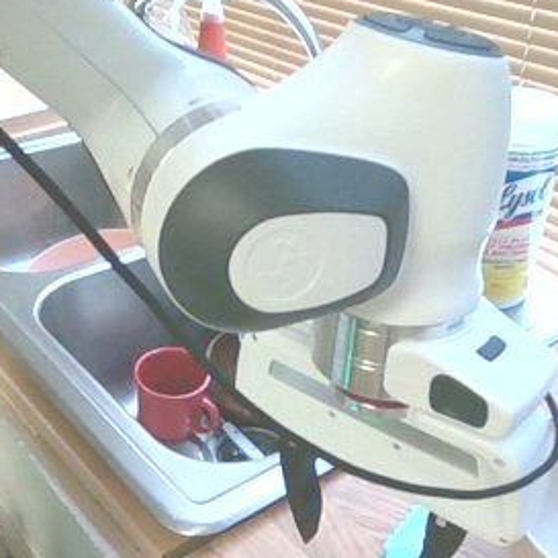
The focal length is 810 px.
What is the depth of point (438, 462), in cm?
43.9
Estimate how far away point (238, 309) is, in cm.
33.9
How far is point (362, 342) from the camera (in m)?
0.404
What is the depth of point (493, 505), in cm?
42.5
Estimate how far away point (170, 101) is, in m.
0.377
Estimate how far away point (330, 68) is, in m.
0.339
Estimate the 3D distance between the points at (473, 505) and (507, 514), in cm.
2.2
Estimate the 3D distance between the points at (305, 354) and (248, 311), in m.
0.140
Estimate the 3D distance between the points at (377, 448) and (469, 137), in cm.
19.2
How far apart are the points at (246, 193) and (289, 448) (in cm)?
25.2
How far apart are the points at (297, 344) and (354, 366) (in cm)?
6.7
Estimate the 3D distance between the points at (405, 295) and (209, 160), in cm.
12.1
